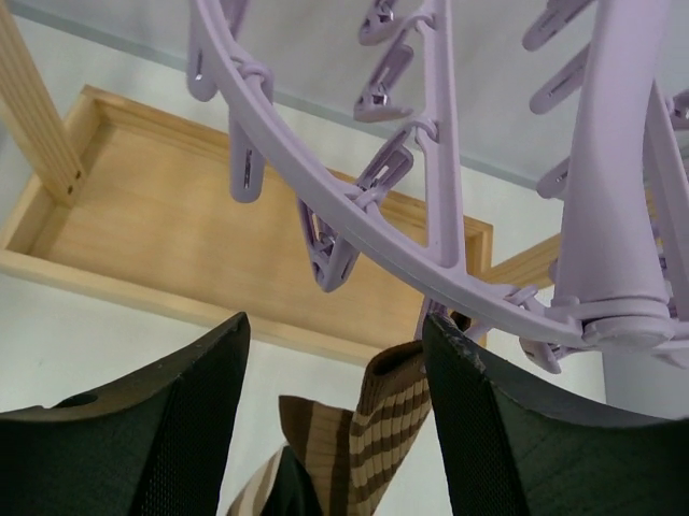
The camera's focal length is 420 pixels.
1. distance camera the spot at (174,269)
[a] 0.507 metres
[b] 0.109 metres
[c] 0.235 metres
a
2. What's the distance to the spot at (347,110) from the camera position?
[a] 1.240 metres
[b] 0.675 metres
b
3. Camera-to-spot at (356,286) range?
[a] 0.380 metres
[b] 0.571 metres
b
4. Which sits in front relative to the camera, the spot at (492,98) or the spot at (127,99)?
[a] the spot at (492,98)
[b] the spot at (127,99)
b
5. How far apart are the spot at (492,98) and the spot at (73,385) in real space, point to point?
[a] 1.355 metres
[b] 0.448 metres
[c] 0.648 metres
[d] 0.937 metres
c
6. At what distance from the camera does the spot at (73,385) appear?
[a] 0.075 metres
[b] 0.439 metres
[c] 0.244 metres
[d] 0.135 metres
b
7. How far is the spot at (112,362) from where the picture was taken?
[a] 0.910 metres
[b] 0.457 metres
b
